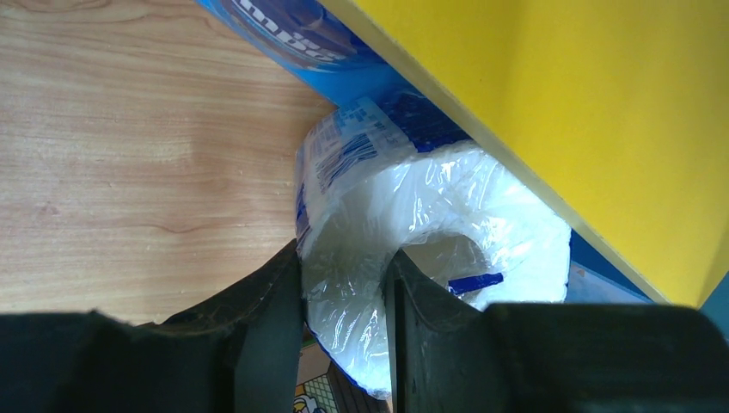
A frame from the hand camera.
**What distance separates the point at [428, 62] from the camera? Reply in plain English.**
The range from the camera to the point at [428, 62] is 7.8 centimeters.

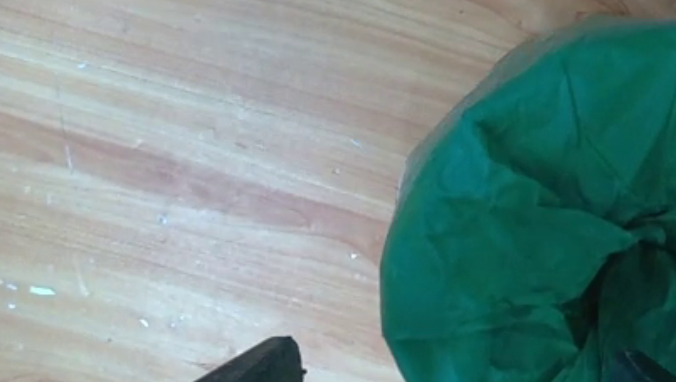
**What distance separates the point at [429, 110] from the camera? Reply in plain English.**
The range from the camera to the point at [429, 110] is 25.1 centimeters.

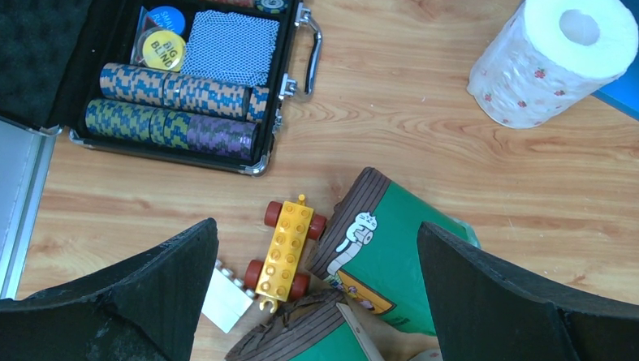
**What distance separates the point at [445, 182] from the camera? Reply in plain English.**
The range from the camera to the point at [445, 182] is 40.3 centimeters.

